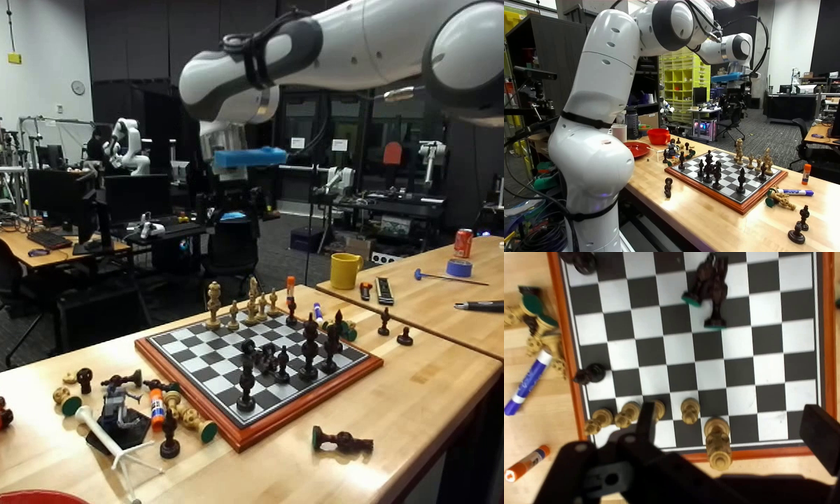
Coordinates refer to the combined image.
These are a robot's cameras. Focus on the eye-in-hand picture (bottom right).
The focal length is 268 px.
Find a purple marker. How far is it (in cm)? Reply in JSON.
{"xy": [527, 381], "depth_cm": 39.7}
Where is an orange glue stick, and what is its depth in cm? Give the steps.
Position in the image: (527, 463)
Opposite edges: (505, 479), (549, 448)
Size in pixels = sqrt((549 - 505)**2 + (479 - 448)**2) = 54 px
True size ~ 7.6 cm
Depth = focal length * true size / size in pixels = 268 * 7.6 / 54 = 37.7 cm
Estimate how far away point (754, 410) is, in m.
0.379
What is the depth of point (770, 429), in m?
0.382
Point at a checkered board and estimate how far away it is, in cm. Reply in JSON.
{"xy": [828, 343], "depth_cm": 35.7}
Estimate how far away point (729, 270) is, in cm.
35.0
